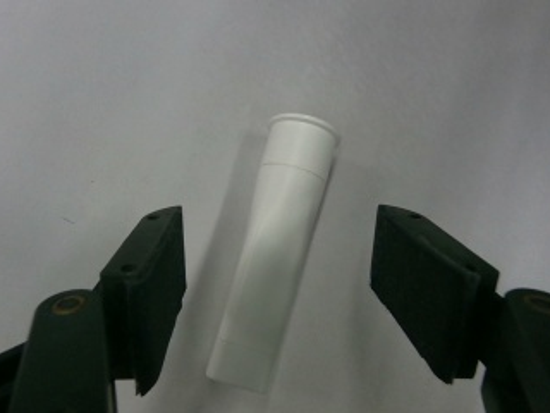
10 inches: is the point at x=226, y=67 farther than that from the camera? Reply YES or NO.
NO.
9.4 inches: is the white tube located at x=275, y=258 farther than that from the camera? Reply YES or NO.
NO.
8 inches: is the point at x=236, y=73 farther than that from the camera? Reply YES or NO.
NO.
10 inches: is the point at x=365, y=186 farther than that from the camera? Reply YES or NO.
NO.
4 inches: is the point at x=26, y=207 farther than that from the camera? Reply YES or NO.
YES.
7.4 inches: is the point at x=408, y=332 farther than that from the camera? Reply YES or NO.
NO.
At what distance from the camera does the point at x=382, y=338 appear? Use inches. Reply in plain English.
It's about 5.5 inches away.
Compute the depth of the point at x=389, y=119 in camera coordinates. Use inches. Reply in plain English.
It's about 6.3 inches away.
